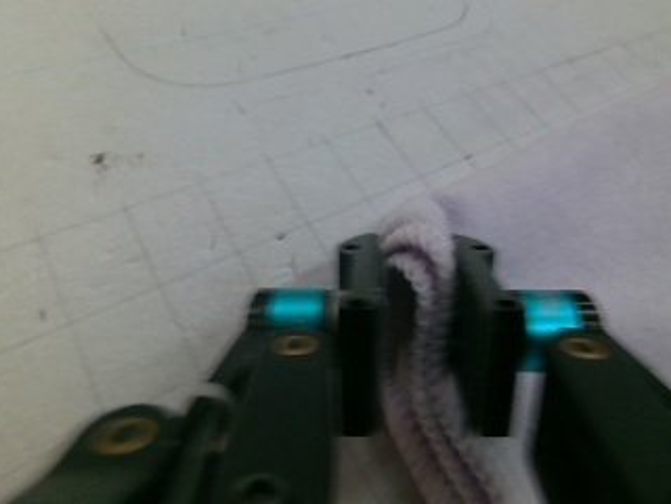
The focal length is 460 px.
The surface at column 248, row 26 sits sixteen centimetres from the camera.
The depth gap between the surface at column 552, row 286 and the farther towel at column 657, row 211 is three centimetres.
distance from the surface at column 638, row 26 to the surface at column 248, row 26 is roughly eighteen centimetres
The distance from the towel at column 657, row 211 to the surface at column 552, row 286 is six centimetres.
From the lens, the surface at column 55, row 439 is about nine centimetres away.
Taking depth into account, the surface at column 11, row 211 and the surface at column 600, row 408 are thirteen centimetres apart.
